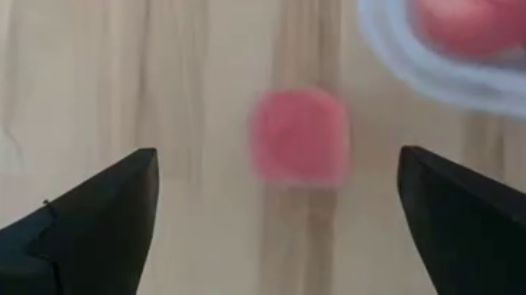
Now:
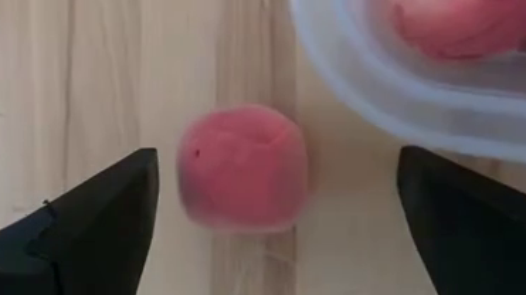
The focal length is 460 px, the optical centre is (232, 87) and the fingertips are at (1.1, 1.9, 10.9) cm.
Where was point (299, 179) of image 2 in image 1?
[343, 146]
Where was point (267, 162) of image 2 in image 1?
[313, 136]
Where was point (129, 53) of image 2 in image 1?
[198, 42]
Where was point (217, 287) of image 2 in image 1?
[268, 234]
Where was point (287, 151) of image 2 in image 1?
[330, 126]
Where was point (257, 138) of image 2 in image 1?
[306, 116]
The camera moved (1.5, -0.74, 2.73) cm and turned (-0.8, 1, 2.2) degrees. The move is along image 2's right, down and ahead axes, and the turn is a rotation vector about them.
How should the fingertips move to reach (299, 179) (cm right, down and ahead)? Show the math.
Same point in image 1: (343, 146)
Lens distortion: small
Without the rotation = (343, 146) rotated by (0.8, -1, -2.2) degrees = (336, 135)
Disparity in y = 135 − 179 = -44 px
Pixels from centre = 135 − 87 = 48 px
Depth = (focal length × move down − pixels from centre × move ahead) ÷ disparity = (460 × (-0.74) − 48 × 2.73) ÷ (-44) = (-340.4 − 131.04) ÷ (-44) = -471.44 ÷ (-44) = 10.7 cm
Right of the camera = (x − centre x) × depth ÷ focal length = (299 − 232) × 10.7 ÷ 460 = 1.6 cm
Down from the camera = (y − centre y) × depth ÷ focal length = (179 − 87) × 10.7 ÷ 460 = 2.1 cm
From the fingertips = (right, down, depth) − fingertips = (1.6, 2.1, 10.7) − (1.1, 1.9, 10.9) = (0.5, 0.2, -0.2) cm
Is that point where the fingertips would close? yes
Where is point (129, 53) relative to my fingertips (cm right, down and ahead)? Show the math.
Same point in image 1: (198, 42)
Lens distortion: small
Without the rotation = (198, 42) rotated by (0.8, -1, -2.2) degrees = (188, 37)
Disparity in x = 188 − 129 = 59 px
Pixels from centre = 188 − 232 = -44 px
Depth = (focal length × move right − pixels from centre × move ahead) ÷ disparity = (460 × 1.5 − (-44) × 2.73) ÷ 59 = (690 − (-120.12)) ÷ 59 = 810.12 ÷ 59 = 13.7 cm
Right of the camera = (x − centre x) × depth ÷ focal length = (129 − 232) × 13.7 ÷ 460 = -3.1 cm
Down from the camera = (y − centre y) × depth ÷ focal length = (53 − 87) × 13.7 ÷ 460 = -1.0 cm
From the fingertips = (right, down, depth) − fingertips = (-3.1, -1.0, 13.7) − (1.1, 1.9, 10.9) = (-4.2, -2.9, 2.8) cm
Is that point where the fingertips would close? no
